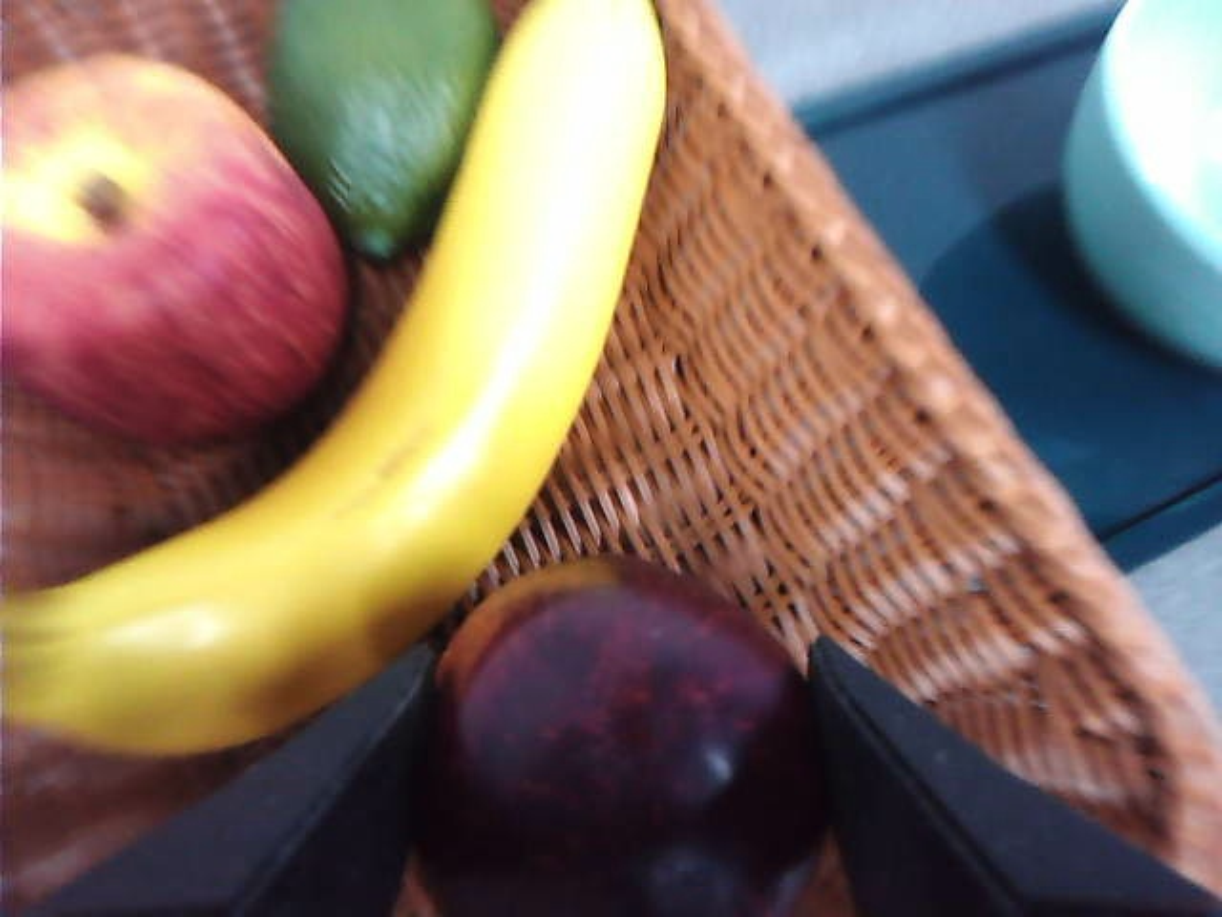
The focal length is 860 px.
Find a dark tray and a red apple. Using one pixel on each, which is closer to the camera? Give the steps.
Dark tray: pixel (948, 151), depth ≈ 26.6 cm
Red apple: pixel (176, 277), depth ≈ 15.5 cm
Comparison: 15.5 < 26.6
Closer: red apple
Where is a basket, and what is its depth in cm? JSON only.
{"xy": [787, 438], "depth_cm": 19.7}
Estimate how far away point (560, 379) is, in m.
0.180
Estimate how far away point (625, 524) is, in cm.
20.8
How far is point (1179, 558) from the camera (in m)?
0.224
